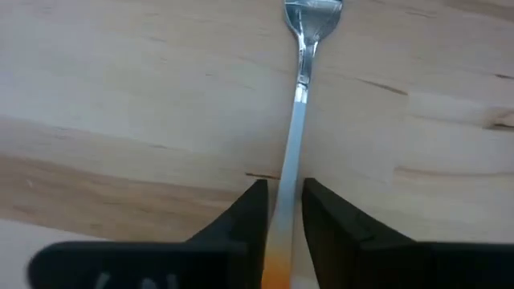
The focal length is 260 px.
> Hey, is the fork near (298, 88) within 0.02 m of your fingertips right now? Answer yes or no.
No.
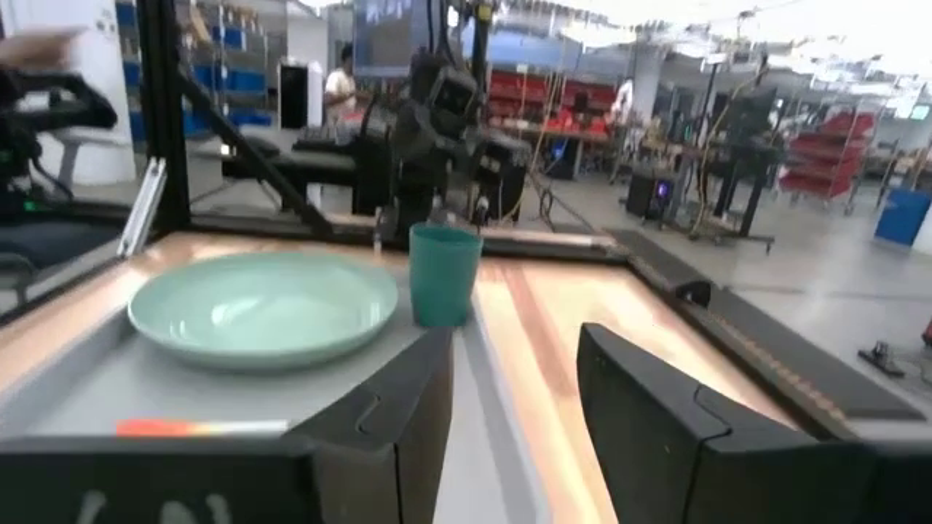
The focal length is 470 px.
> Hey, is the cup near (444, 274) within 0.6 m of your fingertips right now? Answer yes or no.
Yes.
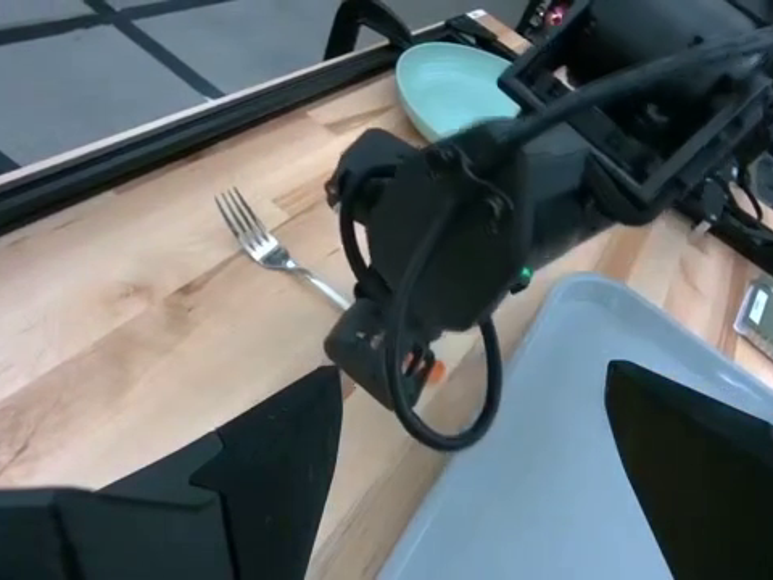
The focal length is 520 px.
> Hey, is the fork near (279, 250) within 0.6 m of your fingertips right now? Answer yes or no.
Yes.
